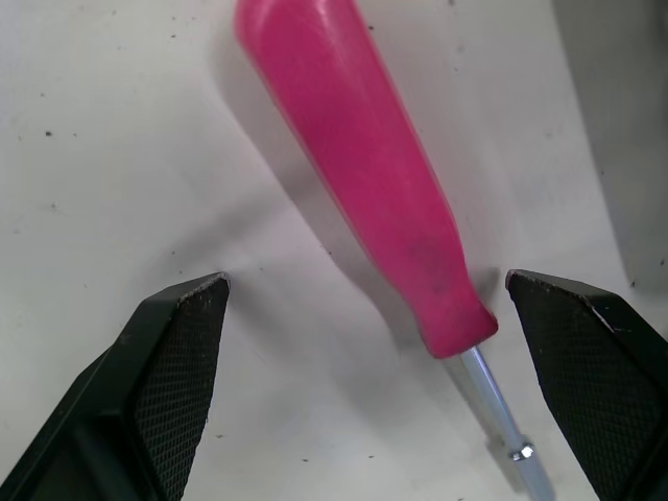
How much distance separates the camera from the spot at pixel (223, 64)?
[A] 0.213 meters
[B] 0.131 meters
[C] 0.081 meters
C

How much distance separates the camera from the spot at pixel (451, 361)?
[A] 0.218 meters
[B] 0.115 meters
B

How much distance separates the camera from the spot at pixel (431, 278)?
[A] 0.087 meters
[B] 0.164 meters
A

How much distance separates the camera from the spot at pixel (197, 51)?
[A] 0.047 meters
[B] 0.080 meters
B

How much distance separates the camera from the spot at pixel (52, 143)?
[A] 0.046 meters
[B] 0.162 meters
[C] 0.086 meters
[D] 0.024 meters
C

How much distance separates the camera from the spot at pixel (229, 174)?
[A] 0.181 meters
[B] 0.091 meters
B

